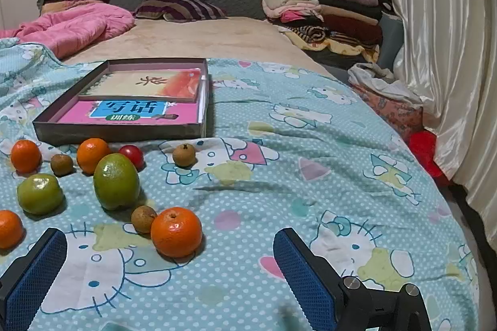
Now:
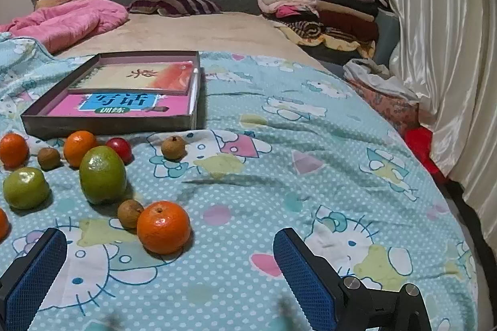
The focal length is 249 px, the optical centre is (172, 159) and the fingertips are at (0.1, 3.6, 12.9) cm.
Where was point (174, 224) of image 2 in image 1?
[187, 229]
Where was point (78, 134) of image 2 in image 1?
[91, 141]
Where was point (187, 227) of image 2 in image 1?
[199, 231]
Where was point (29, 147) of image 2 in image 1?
[41, 153]
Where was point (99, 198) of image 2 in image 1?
[113, 204]
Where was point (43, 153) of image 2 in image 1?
[56, 160]
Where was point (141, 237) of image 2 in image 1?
[155, 241]
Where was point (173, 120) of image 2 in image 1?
[183, 128]
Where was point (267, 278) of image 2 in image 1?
[275, 280]
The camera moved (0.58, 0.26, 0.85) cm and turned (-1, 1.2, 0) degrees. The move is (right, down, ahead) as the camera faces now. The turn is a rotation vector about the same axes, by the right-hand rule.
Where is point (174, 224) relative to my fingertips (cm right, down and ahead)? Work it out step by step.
Match in image 1: (187, 229)
Lens distortion: small
With the camera's turn undone = (187, 229) rotated by (1, -1.2, 0) degrees = (182, 224)
Shift in x = 182 - 174 = 8 px, too small to triangulate
Depth by eye ~ 16.7 cm
Right of the camera ~ 0.2 cm
Down from the camera ~ 4.5 cm
From the fingertips = (right, down, depth) - fingertips = (0.2, 4.5, 16.7) - (0.1, 3.6, 12.9) = (0.1, 0.9, 3.8) cm
Between the fingers? no
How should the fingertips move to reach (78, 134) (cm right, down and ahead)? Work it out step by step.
Match in image 1: (91, 141)
Lens distortion: small
With the camera's turn undone = (91, 141) rotated by (1, -1.2, 0) degrees = (85, 136)
Shift in x = 85 - 78 = 7 px, too small to triangulate
Depth by eye ~ 25.2 cm
Right of the camera ~ -10.1 cm
Down from the camera ~ -2.7 cm
From the fingertips = (right, down, depth) - fingertips = (-10.1, -2.7, 25.2) - (0.1, 3.6, 12.9) = (-10.2, -6.3, 12.3) cm
Between the fingers? no
